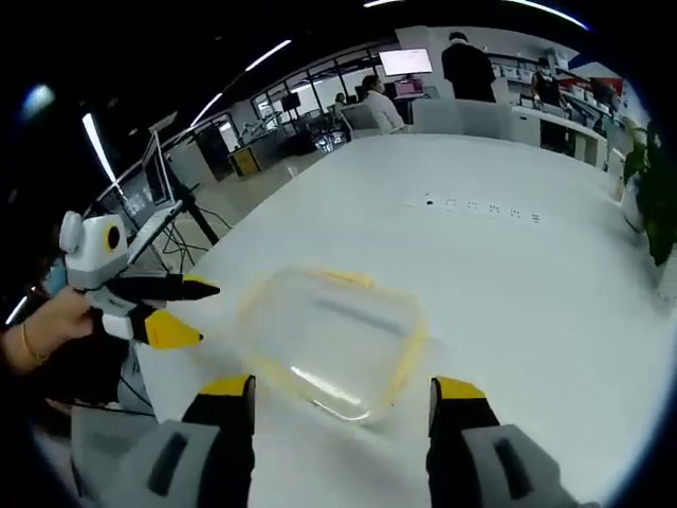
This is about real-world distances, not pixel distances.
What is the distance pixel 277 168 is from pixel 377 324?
4.533m

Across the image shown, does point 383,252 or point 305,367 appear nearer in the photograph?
point 305,367

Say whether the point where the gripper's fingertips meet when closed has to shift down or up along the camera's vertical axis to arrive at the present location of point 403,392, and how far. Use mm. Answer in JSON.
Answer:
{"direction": "down", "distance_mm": 58}

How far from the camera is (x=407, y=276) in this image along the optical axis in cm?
28.0

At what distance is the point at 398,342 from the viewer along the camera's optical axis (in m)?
0.223

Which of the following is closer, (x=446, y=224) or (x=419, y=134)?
(x=446, y=224)

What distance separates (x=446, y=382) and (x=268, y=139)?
517.3 cm

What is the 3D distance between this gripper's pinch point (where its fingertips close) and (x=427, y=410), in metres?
0.104

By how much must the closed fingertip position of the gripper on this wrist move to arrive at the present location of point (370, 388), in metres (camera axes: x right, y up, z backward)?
(0.018, -0.058, -0.068)

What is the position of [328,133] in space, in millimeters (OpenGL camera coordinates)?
(-272, 3142, -4349)

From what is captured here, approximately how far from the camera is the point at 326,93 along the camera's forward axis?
409.6cm

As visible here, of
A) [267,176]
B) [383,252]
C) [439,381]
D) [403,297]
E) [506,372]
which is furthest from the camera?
[267,176]

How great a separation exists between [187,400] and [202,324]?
14.3cm

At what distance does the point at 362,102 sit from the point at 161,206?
1.912 metres

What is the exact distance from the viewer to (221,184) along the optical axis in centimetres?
490.7

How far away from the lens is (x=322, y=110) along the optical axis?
4339mm

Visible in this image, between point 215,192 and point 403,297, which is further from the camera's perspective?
point 215,192

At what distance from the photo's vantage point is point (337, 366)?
0.223 m

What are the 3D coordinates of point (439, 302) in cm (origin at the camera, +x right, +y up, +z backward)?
(11.5, -3.4, -24.0)

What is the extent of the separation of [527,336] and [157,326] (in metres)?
0.349

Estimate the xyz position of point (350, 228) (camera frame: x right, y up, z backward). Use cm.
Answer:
(1.8, 8.0, -39.6)

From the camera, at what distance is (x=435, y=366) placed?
19.1 centimetres

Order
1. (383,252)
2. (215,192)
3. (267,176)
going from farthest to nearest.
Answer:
(215,192)
(267,176)
(383,252)

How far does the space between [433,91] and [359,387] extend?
4.380 meters

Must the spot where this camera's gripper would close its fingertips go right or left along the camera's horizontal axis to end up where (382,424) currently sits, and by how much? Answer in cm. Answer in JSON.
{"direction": "right", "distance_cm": 2.7}

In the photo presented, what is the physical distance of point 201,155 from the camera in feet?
14.646

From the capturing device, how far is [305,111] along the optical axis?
443.5 centimetres
